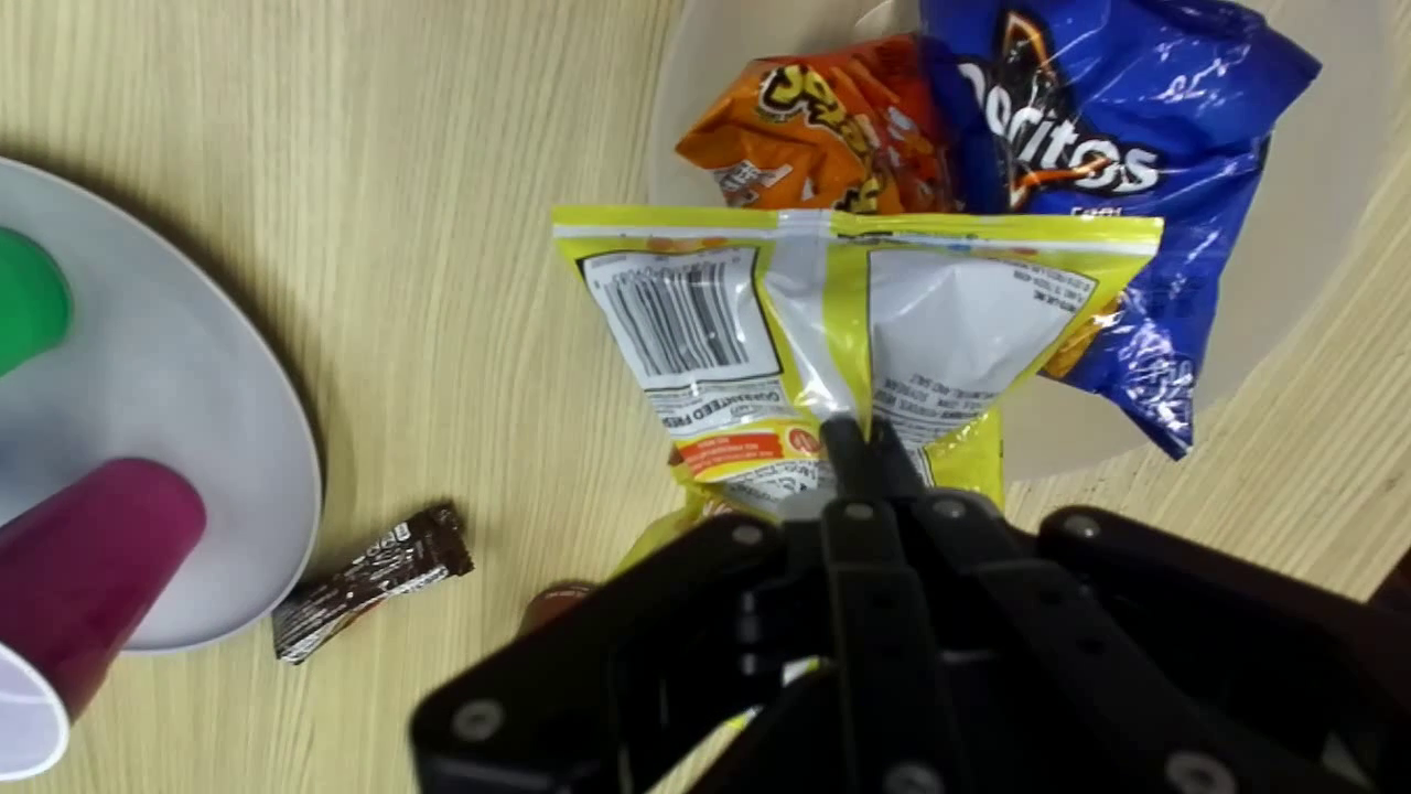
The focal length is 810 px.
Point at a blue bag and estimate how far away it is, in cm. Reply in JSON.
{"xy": [1115, 100], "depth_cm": 21.8}
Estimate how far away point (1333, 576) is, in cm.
37.8
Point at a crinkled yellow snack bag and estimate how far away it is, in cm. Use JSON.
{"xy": [796, 315], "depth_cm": 15.6}
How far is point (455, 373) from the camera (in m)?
0.370
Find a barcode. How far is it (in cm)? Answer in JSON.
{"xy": [674, 307], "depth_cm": 16.0}
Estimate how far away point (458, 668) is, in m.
0.445
